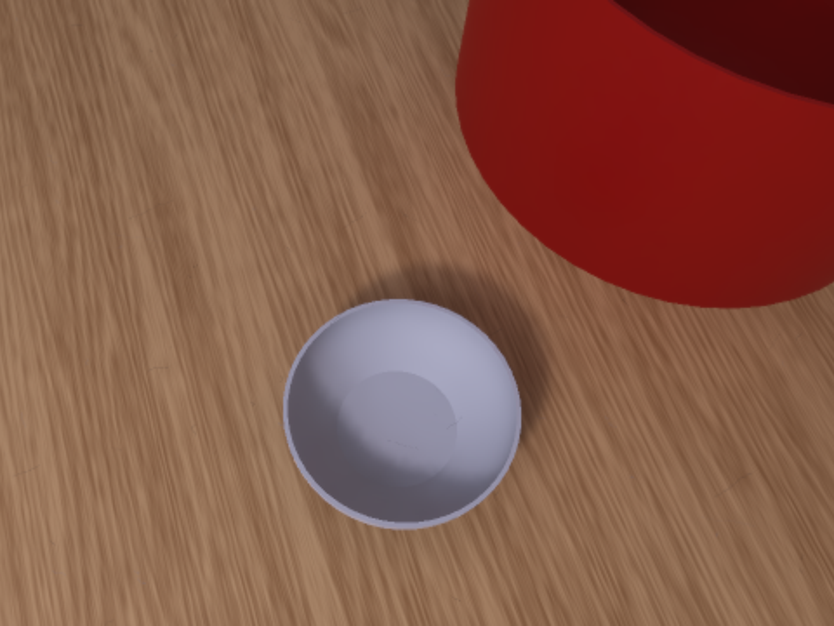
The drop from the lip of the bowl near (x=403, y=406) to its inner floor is 0.024 m.
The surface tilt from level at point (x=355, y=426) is 0 deg.
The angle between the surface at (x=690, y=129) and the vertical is 0 deg.
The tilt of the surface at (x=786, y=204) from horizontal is 90 deg.
